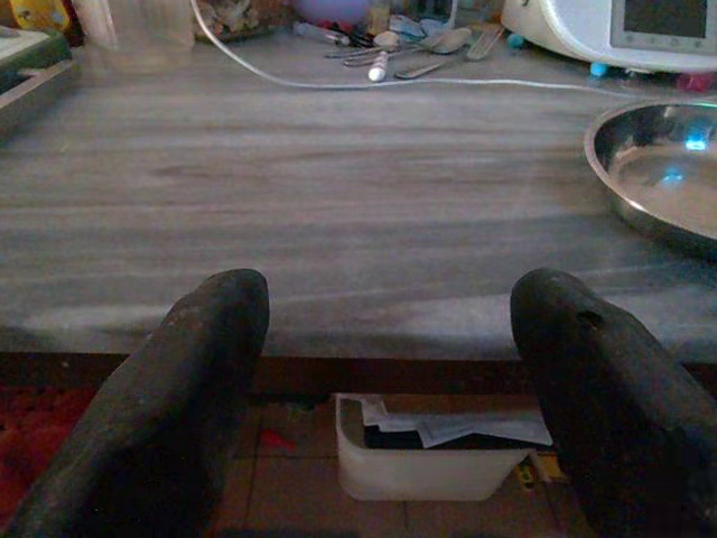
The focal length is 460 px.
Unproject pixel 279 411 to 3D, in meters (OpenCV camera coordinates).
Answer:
(-0.165, 0.285, 0.904)

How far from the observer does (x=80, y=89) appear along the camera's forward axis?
0.33 meters

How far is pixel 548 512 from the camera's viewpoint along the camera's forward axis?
2.670ft

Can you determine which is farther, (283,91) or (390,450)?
(390,450)

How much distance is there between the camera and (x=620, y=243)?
223 mm

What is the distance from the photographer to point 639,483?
0.06 meters

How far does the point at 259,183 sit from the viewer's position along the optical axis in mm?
244

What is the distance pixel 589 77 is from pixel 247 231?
0.44m

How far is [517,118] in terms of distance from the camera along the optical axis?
0.36 m

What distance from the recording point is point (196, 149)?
27.0 cm

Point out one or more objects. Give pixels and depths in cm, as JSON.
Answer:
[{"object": "plate", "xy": [661, 168], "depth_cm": 27.6}]

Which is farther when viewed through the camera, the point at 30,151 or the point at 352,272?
the point at 30,151

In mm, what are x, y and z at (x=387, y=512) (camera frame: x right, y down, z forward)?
(42, 422, 785)

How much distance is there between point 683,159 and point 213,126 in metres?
0.30

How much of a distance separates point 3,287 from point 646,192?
0.31m

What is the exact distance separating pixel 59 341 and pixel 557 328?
0.513 ft

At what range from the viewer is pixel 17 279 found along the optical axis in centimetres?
17.4
